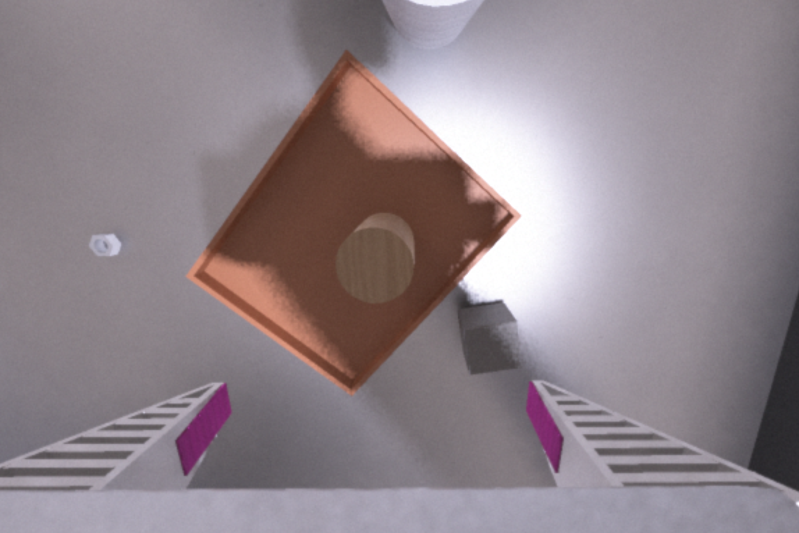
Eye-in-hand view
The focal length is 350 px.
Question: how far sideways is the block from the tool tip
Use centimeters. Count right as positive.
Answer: 6.7

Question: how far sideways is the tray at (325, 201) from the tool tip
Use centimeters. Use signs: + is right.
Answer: -5.3

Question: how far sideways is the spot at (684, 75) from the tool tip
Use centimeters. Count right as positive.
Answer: 19.7

